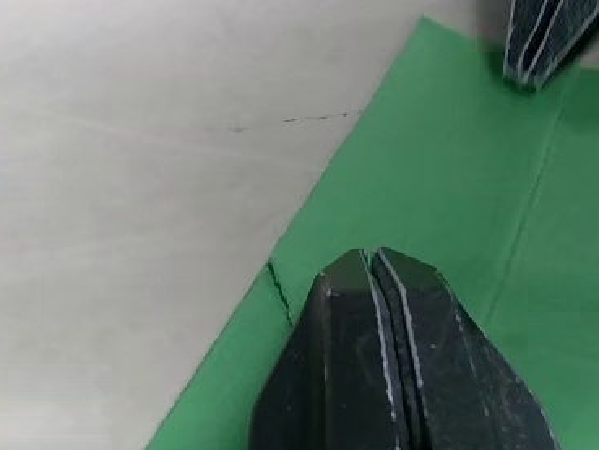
Operator: Depth to the spot at (331, 77), please.
a. 11.1 inches b. 48.1 inches c. 5.4 inches d. 23.1 inches
Robot: c
Operator: dist the spot at (169, 130) to the spot at (125, 179)?
Robot: 0.6 inches
Operator: Please determine whether the spot at (169, 130) is closer to the camera than the spot at (81, 333).
a. No b. Yes
Robot: a
